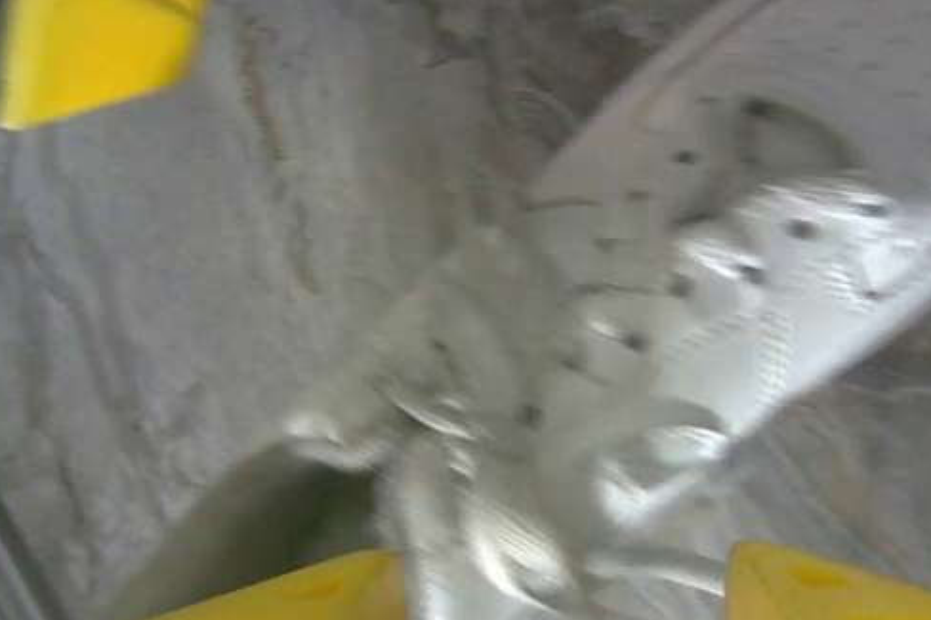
Is the white shoe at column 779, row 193 sitting left or right of the fingertips? Right
Up or down in my own frame, to aim at the white shoe? Up
how far ahead along the gripper direction is the white shoe
Give it in mm. 67 millimeters
